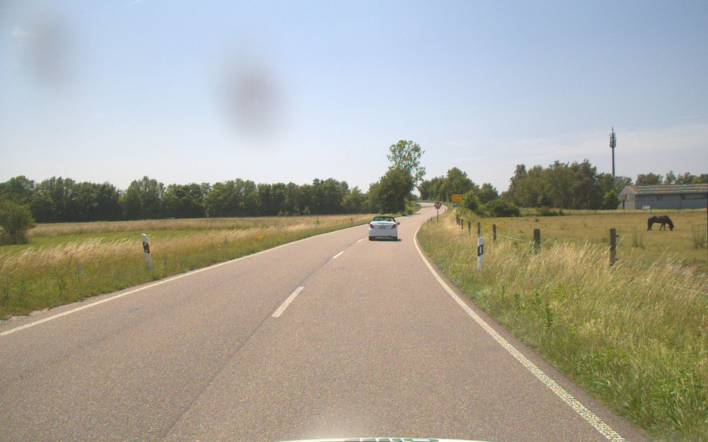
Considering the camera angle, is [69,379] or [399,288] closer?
[69,379]

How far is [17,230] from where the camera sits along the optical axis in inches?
2086

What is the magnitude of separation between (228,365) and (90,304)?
5223 mm

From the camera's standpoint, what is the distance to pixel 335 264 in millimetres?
18330

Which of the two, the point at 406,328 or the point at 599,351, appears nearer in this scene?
the point at 599,351

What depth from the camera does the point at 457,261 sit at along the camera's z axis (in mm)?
16345

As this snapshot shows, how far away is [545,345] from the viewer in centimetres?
710

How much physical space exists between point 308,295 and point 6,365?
5979 millimetres

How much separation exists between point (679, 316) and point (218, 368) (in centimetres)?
581

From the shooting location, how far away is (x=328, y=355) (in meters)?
6.64

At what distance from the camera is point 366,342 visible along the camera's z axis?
7.31 m

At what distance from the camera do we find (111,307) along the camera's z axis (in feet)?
32.3

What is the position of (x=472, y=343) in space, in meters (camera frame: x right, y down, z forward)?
(1.40, 1.49, 7.38)

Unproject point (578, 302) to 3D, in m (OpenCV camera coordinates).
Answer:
(3.54, 1.32, 9.62)

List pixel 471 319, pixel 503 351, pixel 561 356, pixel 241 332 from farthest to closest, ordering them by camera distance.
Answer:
pixel 471 319 > pixel 241 332 > pixel 503 351 > pixel 561 356

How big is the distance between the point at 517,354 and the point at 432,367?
1200mm

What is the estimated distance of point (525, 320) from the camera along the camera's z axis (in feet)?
26.9

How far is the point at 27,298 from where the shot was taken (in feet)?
33.5

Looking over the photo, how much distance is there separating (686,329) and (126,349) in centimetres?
641

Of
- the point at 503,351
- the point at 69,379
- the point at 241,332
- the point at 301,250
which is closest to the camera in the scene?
the point at 69,379

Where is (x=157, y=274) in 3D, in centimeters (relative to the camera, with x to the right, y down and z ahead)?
(-476, 129, 1403)

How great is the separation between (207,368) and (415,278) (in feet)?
30.3

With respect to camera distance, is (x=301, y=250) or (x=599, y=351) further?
(x=301, y=250)
